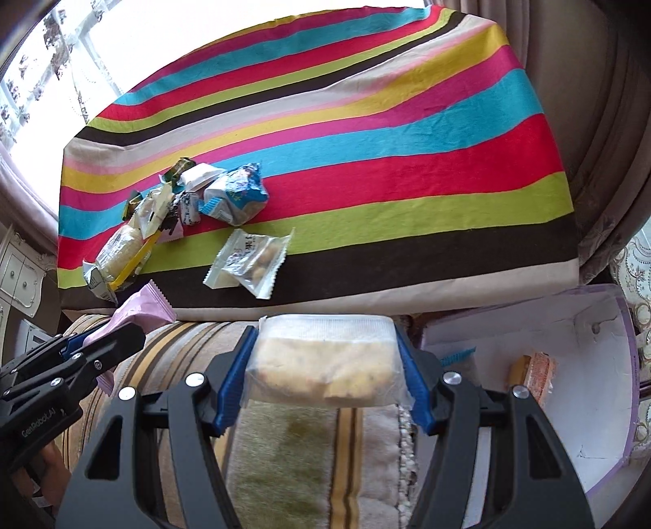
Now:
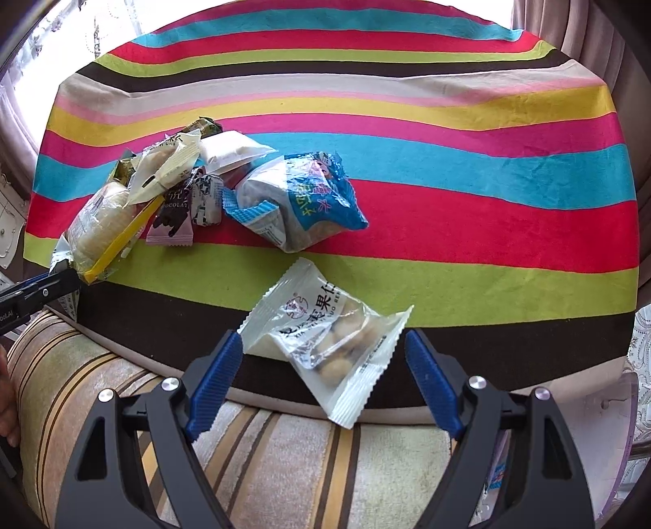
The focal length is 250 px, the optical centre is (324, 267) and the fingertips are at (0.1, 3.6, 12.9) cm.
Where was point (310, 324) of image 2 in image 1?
[243, 258]
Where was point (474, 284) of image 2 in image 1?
[361, 217]
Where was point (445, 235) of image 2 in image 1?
[341, 192]
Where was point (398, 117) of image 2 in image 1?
[317, 121]
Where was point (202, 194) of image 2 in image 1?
[186, 206]
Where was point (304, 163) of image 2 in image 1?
[237, 172]
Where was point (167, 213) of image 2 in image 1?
[167, 223]
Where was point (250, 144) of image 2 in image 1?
[210, 169]
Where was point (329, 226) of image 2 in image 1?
[255, 204]
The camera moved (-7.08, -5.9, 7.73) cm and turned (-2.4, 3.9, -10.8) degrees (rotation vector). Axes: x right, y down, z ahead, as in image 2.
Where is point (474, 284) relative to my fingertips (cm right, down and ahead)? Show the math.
In image 1: (361, 217)
Lens distortion: too large to triangulate
Depth by eye ≈ 14.2 cm
Right of the camera ≈ 9.8 cm
Down from the camera ≈ 1.1 cm
Offset = (right, down, depth) − fingertips = (9.8, 1.1, 14.2) − (0.1, 3.6, 12.9) = (9.7, -2.5, 1.3) cm
Would the fingertips close on that exact spot? no
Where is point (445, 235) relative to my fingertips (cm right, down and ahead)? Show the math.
In image 1: (341, 192)
Lens distortion: too large to triangulate
Depth by eye ≈ 15.9 cm
Right of the camera ≈ 8.4 cm
Down from the camera ≈ -2.3 cm
Offset = (right, down, depth) − fingertips = (8.4, -2.3, 15.9) − (0.1, 3.6, 12.9) = (8.3, -5.9, 3.0) cm
Would the fingertips close on that exact spot? no
